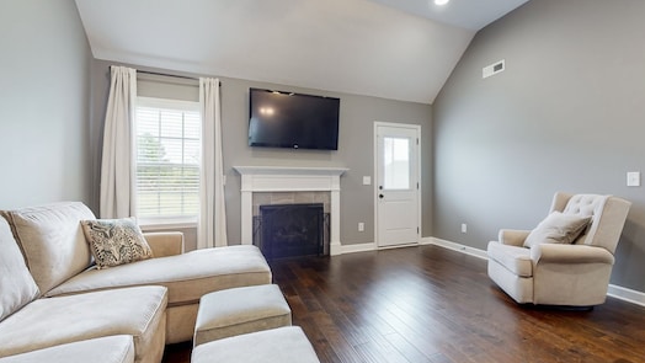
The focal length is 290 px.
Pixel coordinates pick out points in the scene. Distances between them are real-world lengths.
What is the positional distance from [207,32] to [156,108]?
3.82 feet

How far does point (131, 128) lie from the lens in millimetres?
3689

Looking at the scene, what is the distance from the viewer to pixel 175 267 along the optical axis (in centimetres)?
217

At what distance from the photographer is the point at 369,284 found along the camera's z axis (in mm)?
3101

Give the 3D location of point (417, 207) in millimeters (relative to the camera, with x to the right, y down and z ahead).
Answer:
(1719, 462, 5002)

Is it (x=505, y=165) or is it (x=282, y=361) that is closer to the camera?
(x=282, y=361)

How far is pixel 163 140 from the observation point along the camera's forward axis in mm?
3923

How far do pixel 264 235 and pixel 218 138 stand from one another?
1.46 meters

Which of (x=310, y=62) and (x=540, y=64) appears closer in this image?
(x=540, y=64)

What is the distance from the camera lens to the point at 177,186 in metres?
3.97

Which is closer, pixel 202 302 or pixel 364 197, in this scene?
pixel 202 302

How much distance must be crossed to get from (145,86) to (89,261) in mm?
2402

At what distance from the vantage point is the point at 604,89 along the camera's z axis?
104 inches

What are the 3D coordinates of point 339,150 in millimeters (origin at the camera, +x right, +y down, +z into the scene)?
(291, -490, 4609)

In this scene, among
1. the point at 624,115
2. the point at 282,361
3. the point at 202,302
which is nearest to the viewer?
the point at 282,361

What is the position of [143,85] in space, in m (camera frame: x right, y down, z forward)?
(-2.21, -1.20, 3.83)

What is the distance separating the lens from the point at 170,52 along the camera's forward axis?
371 centimetres

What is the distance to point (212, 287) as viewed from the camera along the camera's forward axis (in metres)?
2.06

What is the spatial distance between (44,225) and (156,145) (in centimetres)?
221

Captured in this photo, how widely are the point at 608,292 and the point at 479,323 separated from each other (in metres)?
1.67

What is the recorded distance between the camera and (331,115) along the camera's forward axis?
441 cm

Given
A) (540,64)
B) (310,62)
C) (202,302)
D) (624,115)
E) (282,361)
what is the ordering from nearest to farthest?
(282,361)
(202,302)
(624,115)
(540,64)
(310,62)

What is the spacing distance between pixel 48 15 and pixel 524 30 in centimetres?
493
